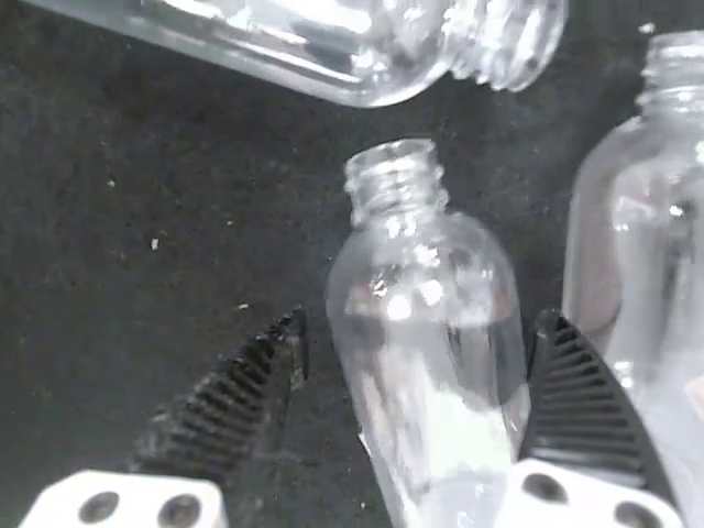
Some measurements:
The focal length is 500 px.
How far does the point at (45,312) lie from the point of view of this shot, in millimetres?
142 mm

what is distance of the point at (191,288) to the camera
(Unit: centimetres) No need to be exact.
14 cm

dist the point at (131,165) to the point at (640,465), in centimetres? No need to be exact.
12 cm

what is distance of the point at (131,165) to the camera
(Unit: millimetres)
124 mm

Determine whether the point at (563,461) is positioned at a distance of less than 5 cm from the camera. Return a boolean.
false

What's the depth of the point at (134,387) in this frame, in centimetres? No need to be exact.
15 cm

